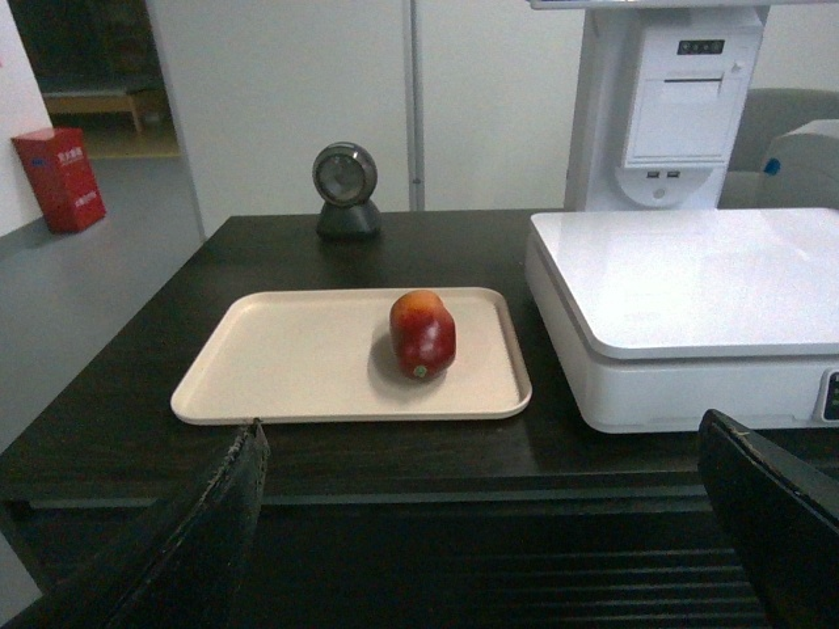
Tell me whether the jaws would still fall short of the beige tray once pushed 28 centimeters along their axis. (yes/no) -> yes
Which way, and how far, should the hand shift sideways to be centered on the beige tray in centimetres? -> left 13 centimeters
